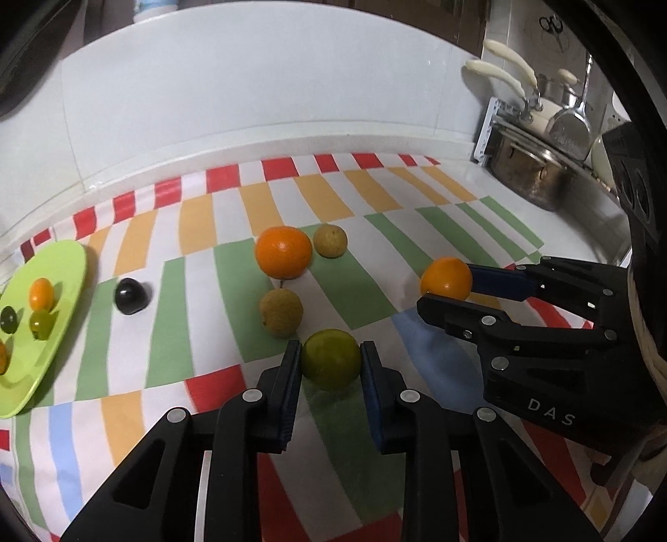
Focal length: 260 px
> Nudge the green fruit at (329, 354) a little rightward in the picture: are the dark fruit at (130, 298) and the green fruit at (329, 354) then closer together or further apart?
further apart
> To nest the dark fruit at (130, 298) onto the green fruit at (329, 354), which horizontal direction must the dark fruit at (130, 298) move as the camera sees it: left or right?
right
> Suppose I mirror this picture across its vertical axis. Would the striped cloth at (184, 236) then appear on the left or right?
right
